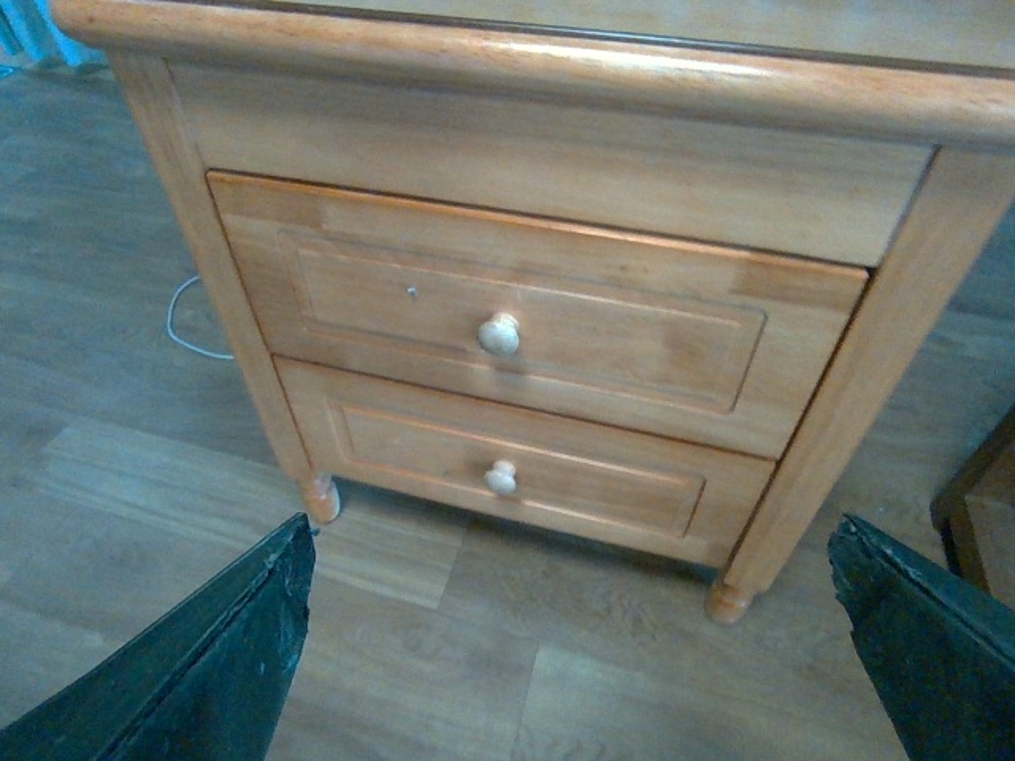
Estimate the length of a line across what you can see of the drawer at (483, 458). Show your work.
True span ≈ 37.0 cm
Endpoints: (296, 419), (749, 515)
Span in pixels = √((749 - 296)² + (515 - 419)²) = 463 px
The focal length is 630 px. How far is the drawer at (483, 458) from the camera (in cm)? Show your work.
Distance from the camera = focal length · true span / span in pixels = 630 · 37.0 / 463 = 50.3 cm
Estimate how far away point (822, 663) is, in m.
0.571
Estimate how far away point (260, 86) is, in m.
0.321
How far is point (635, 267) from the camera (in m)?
0.335
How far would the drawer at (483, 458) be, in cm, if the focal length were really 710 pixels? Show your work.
Distance from the camera = focal length · true span / span in pixels = 710 · 37.0 / 463 = 56.7 cm
